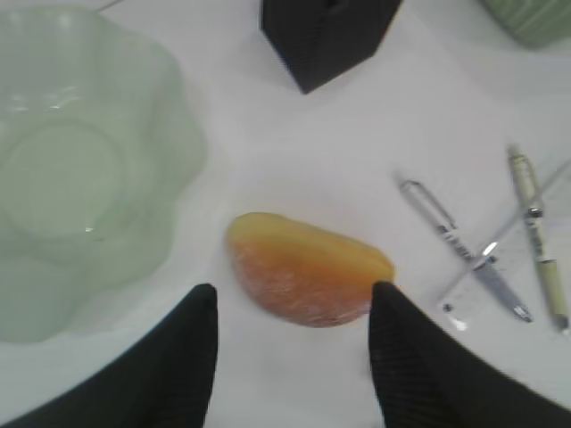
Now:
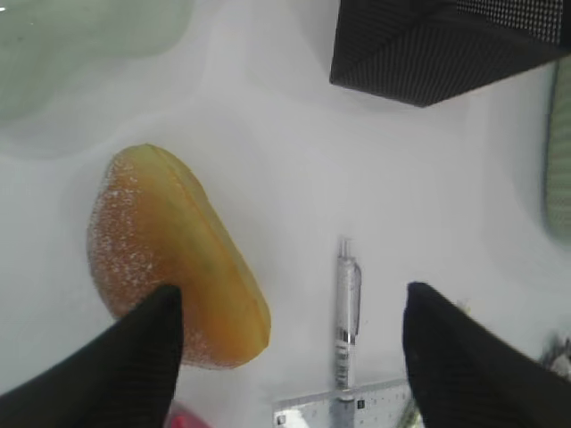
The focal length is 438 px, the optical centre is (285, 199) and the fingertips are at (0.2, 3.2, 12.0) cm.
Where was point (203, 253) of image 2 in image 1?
[312, 246]
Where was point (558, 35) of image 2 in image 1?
out of view
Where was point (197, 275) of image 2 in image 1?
[318, 260]
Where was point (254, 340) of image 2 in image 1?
[381, 270]
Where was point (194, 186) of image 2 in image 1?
[277, 218]
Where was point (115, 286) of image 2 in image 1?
[282, 299]
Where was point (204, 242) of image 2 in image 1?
[307, 241]
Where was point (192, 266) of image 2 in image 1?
[311, 258]
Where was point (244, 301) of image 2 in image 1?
[356, 254]
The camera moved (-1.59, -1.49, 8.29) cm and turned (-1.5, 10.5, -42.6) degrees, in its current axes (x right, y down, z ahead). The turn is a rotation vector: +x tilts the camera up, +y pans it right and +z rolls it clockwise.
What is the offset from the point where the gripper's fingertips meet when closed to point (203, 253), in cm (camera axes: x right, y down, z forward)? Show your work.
Same point in image 1: (312, 246)
Lens distortion: small
Without the rotation = (312, 246) rotated by (1.5, -10.5, 42.6) degrees = (203, 213)
Parallax in y = 213 - 253 = -40 px
Pixels from centre = 213 - 199 = 14 px
Depth = (focal length * move down - pixels from centre * move ahead) / parallax = (438 * (-1.49) - 14 * 8.29) / (-40) = (-652.62 - 116.06) / (-40) = -768.68 / (-40) = 19.2 cm
Right of the camera = (x - centre x) * depth / focal length = (203 - 285) * 19.2 / 438 = -3.6 cm
Down from the camera = (y - centre y) * depth / focal length = (253 - 199) * 19.2 / 438 = 2.4 cm
From the fingertips = (right, down, depth) - fingertips = (-3.6, 2.4, 19.2) - (0.2, 3.2, 12.0) = (-3.8, -0.8, 7.2) cm
Between the fingers? no
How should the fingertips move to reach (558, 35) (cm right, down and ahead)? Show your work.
Same point in image 1: out of view, so can't triangulate
Estimated depth ~ 18.6 cm
Right of the camera ~ 11.4 cm
Down from the camera ~ -6.9 cm
From the fingertips = (right, down, depth) - fingertips = (11.4, -6.9, 18.6) - (0.2, 3.2, 12.0) = (11.2, -10.1, 6.6) cm
Between the fingers? no
